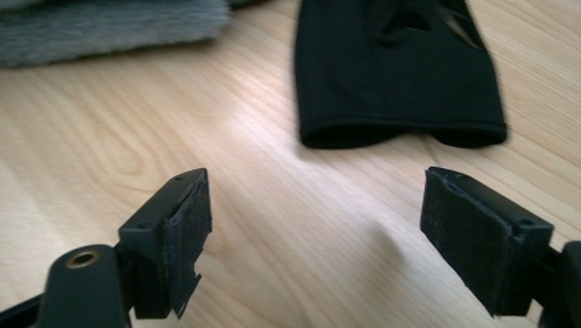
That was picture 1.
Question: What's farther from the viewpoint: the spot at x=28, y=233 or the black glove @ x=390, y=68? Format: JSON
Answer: {"answer": "black glove @ x=390, y=68"}

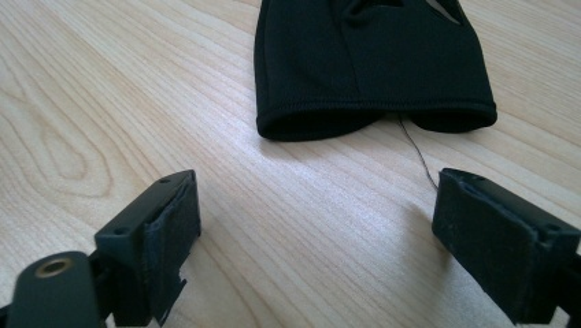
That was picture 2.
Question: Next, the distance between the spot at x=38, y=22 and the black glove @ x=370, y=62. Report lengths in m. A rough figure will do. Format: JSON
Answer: {"answer_m": 0.17}

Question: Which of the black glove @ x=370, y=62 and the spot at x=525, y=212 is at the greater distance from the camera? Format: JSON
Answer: {"answer": "black glove @ x=370, y=62"}

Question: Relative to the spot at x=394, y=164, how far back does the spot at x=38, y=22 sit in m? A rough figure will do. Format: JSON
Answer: {"answer_m": 0.04}

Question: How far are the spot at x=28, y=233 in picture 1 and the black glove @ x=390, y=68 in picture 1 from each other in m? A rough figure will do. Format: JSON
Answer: {"answer_m": 0.16}

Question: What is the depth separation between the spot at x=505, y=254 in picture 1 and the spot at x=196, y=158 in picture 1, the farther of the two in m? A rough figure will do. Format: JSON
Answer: {"answer_m": 0.06}

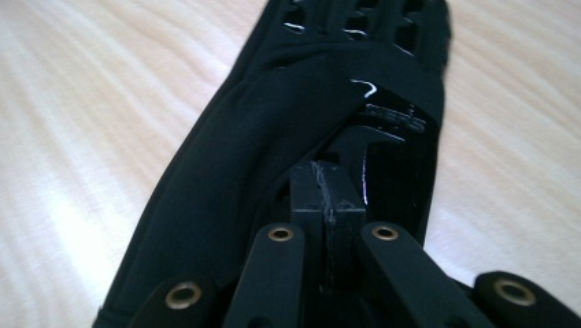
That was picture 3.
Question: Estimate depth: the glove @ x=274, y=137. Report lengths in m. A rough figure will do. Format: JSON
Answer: {"answer_m": 0.11}

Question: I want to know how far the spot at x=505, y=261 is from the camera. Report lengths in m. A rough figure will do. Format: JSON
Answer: {"answer_m": 0.11}

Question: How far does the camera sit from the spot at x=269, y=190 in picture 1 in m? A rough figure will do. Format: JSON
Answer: {"answer_m": 0.12}

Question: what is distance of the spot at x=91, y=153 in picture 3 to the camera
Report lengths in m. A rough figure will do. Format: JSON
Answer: {"answer_m": 0.13}

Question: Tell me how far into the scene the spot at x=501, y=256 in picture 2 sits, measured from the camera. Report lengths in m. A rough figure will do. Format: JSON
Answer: {"answer_m": 0.07}

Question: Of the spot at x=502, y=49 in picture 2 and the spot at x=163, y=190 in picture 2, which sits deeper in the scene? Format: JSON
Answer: {"answer": "spot at x=502, y=49 in picture 2"}

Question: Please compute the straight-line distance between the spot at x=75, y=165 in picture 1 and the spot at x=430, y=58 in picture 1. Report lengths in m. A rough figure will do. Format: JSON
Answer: {"answer_m": 0.16}

